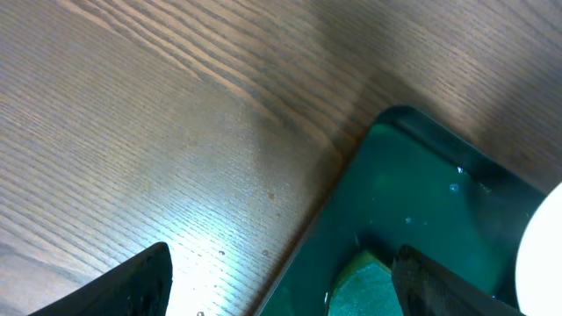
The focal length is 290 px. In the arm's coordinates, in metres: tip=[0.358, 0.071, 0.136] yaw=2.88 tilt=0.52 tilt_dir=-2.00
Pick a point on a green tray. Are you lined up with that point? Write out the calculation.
Green tray: at (426, 196)
Going straight down, the gripper lands at: (264, 208)
Gap right in the image: about 0.143 m
Gap up in the image: about 0.011 m
Image right, in the arm's axes = (cos(yaw), sin(yaw)) = (cos(2.88), sin(2.88)) = (-0.966, 0.259)
Image up, in the arm's axes = (-sin(yaw), cos(yaw)) = (-0.259, -0.966)
Move = gap right * image right + gap up * image up = 0.143 * (-0.966, 0.259) + 0.011 * (-0.259, -0.966) = (-0.141, 0.026) m
New position = tip + move = (0.358, 0.071) + (-0.141, 0.026) = (0.217, 0.097) m
Length of the move = sqrt((-0.141)^2 + 0.026^2) = 0.143 m
Lined up (within 0.02 m)? 0.143 >= 0.02, so no
